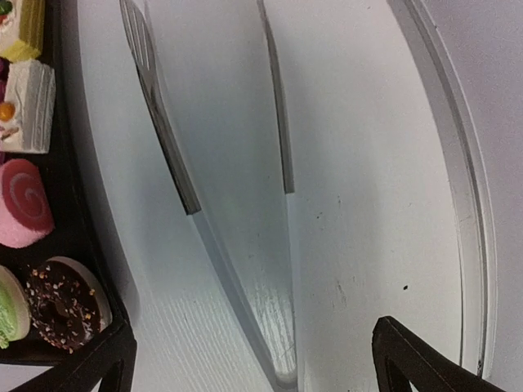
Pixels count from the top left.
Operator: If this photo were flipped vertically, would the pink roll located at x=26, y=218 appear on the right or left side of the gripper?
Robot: left
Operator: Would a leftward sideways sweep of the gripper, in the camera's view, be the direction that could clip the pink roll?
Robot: yes
